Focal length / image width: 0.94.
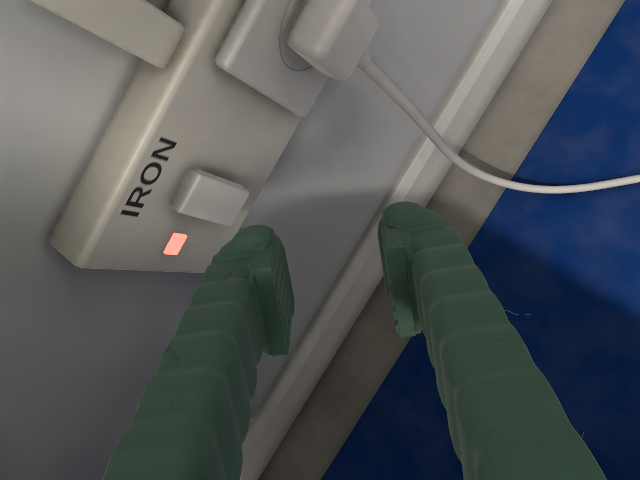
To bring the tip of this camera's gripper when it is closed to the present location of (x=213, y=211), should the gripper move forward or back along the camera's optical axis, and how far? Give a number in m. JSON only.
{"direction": "forward", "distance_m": 0.069}

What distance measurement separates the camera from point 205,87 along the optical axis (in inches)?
10.50

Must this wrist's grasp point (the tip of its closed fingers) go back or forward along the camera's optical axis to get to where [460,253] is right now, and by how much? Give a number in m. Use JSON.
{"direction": "back", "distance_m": 0.049}

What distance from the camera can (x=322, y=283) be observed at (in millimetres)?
596

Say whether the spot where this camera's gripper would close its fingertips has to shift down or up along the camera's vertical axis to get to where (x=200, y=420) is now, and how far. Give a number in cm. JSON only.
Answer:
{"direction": "down", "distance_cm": 2.6}

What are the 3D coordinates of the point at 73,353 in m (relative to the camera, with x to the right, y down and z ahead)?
(-0.138, 0.064, 0.337)

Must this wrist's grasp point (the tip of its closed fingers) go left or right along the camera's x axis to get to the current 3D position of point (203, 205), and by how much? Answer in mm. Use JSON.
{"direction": "left", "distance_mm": 63}

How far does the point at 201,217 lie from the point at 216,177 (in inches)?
0.84

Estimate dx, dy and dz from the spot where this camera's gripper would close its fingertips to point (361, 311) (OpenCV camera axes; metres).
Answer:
(0.043, 0.073, 0.477)

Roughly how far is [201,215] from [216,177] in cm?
2.0

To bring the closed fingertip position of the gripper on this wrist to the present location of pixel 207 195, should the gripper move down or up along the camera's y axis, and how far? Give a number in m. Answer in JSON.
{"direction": "up", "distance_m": 0.033}

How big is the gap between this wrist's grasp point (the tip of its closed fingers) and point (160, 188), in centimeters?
9.9

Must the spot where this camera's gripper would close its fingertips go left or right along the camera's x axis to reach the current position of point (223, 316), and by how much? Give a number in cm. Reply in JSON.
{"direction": "left", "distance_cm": 3.3}

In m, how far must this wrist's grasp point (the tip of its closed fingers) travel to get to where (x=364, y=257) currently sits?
0.386

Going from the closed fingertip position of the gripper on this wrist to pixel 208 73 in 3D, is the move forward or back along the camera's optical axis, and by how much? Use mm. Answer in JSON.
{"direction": "forward", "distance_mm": 30}

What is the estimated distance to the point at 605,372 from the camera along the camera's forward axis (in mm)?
601

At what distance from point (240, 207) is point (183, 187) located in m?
0.038

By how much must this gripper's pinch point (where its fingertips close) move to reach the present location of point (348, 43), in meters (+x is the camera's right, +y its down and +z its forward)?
(0.007, -0.101, 0.044)

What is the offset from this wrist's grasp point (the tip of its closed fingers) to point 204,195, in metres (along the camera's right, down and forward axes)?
(-0.062, -0.033, 0.059)

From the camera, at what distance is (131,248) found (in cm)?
28.6
